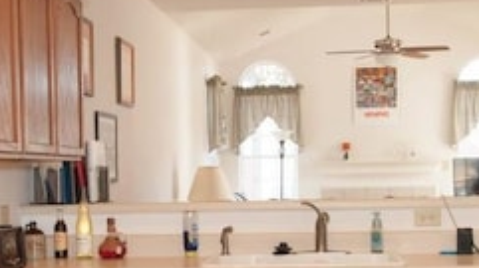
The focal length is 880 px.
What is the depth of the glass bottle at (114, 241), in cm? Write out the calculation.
Opposite edges: (112, 217), (112, 260)
True size ≈ 18.5 cm
Size in pixels = 260 − 217 = 43 px
Distance = focal length × true size / size in pixels = 880 × 18.5 / 43 = 378.6 cm
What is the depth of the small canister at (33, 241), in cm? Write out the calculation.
Opposite edges: (33, 221), (37, 260)
True size ≈ 16.7 cm
Size in pixels = √((37 − 33)² + (260 − 221)²) = 39 px
Distance = focal length × true size / size in pixels = 880 × 16.7 / 39 = 376.8 cm
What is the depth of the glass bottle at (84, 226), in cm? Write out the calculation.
Opposite edges: (83, 201), (85, 258)
True size ≈ 24.2 cm
Size in pixels = √((85 − 83)² + (258 − 201)²) = 57 px
Distance = focal length × true size / size in pixels = 880 × 24.2 / 57 = 373.6 cm
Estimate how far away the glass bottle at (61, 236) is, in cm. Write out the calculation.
Opposite edges: (61, 214), (61, 258)
True size ≈ 19.1 cm
Size in pixels = 258 − 214 = 44 px
Distance = focal length × true size / size in pixels = 880 × 19.1 / 44 = 382.0 cm
